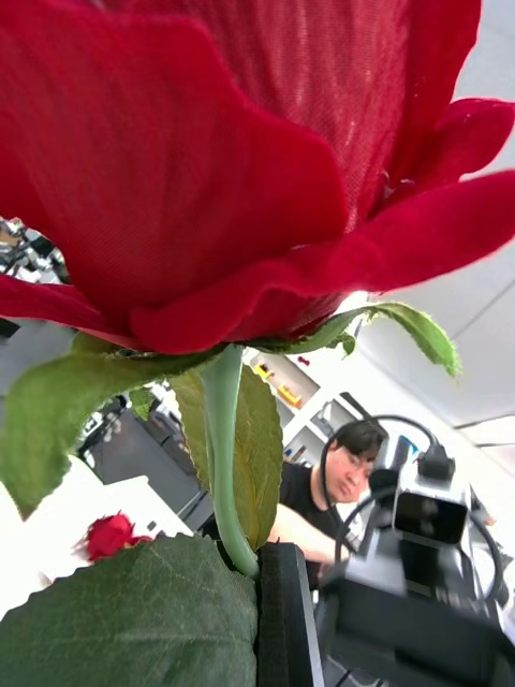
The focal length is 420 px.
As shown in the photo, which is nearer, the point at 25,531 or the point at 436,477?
the point at 436,477

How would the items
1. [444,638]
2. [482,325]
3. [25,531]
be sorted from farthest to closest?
1. [482,325]
2. [25,531]
3. [444,638]

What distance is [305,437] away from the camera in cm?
577.5

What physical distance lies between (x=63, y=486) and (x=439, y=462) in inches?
30.65

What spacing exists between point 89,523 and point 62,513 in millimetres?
111

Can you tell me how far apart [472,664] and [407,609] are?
43 mm

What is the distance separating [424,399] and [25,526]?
6069 mm

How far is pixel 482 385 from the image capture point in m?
4.51

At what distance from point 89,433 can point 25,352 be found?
232.9 cm

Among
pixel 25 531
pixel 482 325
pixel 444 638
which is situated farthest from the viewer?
pixel 482 325

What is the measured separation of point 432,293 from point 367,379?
2.55 metres

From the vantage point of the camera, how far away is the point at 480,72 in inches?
73.31

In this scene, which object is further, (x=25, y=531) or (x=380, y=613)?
(x=25, y=531)

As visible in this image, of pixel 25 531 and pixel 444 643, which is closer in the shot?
pixel 444 643

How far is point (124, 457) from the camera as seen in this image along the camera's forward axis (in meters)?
3.76

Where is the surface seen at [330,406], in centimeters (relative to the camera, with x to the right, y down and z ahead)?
(107.3, 88.6, 597.3)

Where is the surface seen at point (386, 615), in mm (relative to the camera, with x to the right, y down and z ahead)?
(81, 167, 255)

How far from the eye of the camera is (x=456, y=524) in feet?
0.84

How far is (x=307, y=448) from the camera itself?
5695 mm

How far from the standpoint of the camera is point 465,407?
5.33 metres

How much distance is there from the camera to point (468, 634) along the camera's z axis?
24.0 cm

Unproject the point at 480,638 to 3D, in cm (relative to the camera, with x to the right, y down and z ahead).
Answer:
(12.9, 16.9, 23.8)

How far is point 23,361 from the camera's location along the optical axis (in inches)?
140.13
